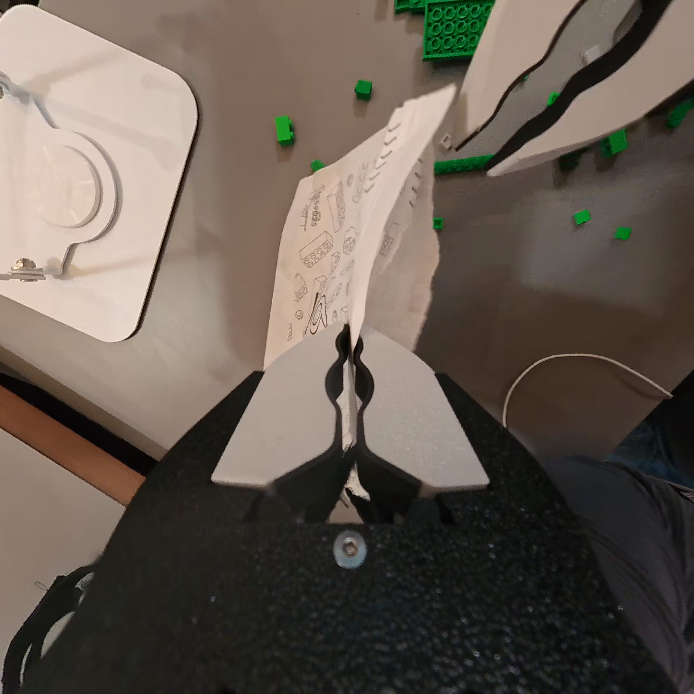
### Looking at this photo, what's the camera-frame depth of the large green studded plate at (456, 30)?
0.193 m

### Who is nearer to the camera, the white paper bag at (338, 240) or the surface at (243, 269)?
the white paper bag at (338, 240)

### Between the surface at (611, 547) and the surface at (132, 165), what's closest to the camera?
the surface at (611, 547)

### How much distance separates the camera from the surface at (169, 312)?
0.259 m

